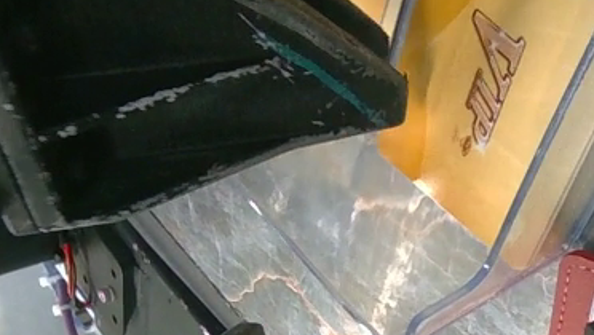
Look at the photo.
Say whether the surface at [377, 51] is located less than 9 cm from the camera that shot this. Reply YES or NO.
NO

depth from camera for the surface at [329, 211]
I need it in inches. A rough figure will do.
10 in, roughly.

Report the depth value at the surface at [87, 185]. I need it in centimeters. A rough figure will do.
About 15 cm.

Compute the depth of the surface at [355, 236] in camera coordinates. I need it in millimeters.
About 246 mm from the camera.

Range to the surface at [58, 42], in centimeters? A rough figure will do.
I'd estimate 14 cm.

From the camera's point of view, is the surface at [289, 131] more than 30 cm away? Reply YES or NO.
NO

